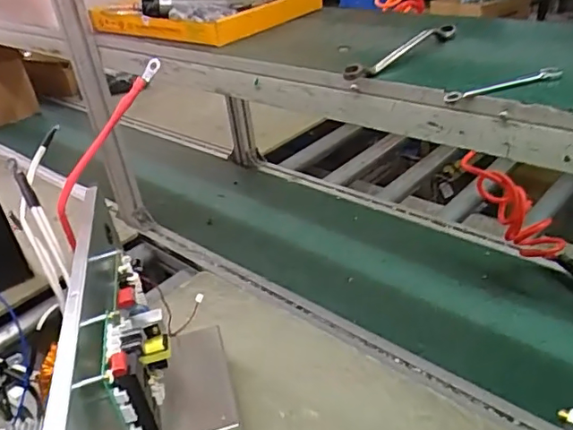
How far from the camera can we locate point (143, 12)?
35.99 inches

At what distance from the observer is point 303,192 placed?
4.177ft

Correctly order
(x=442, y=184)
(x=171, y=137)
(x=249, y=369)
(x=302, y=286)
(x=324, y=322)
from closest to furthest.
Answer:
(x=249, y=369)
(x=324, y=322)
(x=302, y=286)
(x=171, y=137)
(x=442, y=184)

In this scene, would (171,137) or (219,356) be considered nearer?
(219,356)

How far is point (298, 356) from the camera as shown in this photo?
2.653ft

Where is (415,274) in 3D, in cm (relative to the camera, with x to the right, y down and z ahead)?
(22.8, 10.5, 95.8)

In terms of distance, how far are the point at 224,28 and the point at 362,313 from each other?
50.2cm

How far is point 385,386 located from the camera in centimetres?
74.2

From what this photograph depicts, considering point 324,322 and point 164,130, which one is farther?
point 164,130

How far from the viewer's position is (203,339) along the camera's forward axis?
80.9 cm

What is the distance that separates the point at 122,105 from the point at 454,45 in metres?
0.43

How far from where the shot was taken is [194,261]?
1.06 meters

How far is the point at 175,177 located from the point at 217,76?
0.62 metres

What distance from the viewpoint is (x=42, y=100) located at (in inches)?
79.36

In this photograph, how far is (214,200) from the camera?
1.26 m

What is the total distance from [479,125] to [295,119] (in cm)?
94.4

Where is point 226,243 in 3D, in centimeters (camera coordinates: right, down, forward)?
(-12.4, 5.8, 111.8)

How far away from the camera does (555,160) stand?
51.5 cm

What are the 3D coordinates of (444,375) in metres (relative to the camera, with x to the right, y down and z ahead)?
(0.219, 0.223, 0.755)

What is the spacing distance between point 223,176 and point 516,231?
0.71 m

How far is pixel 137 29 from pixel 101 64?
0.424 ft

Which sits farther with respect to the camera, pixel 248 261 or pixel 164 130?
pixel 164 130

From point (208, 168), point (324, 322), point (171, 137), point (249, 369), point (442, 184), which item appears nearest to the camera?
point (249, 369)
